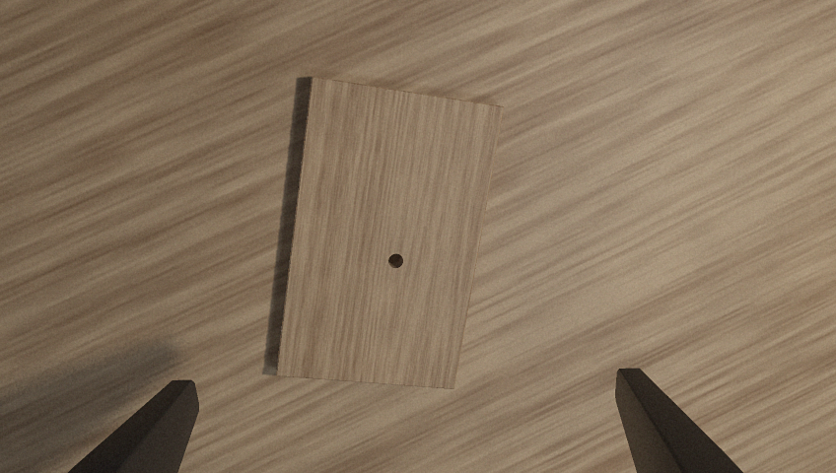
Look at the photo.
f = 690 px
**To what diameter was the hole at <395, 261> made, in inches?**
0.3

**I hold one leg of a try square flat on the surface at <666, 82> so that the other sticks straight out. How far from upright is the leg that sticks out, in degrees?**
0

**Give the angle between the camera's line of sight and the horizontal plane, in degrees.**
74

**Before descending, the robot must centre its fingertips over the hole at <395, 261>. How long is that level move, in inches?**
0.7

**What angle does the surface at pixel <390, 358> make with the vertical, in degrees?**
90

